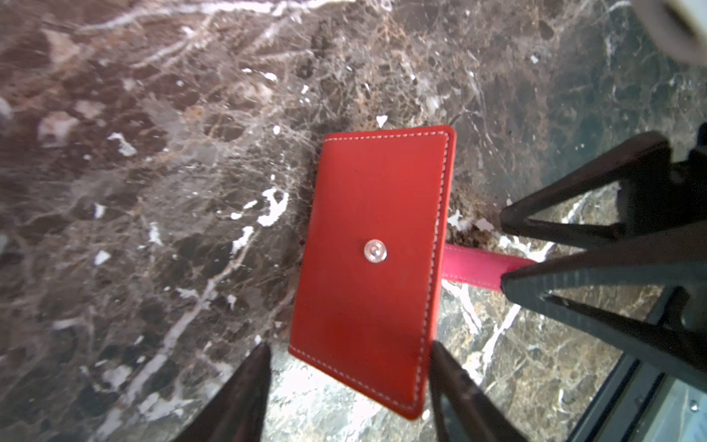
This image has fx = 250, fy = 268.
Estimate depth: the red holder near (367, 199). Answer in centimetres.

11.3 centimetres

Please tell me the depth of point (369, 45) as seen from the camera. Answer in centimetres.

16.0 centimetres

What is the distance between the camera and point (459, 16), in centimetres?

18.2 centimetres

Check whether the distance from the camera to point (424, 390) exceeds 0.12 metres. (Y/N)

N

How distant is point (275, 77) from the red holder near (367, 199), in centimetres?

8.9 centimetres

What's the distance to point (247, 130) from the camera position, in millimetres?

136 millimetres

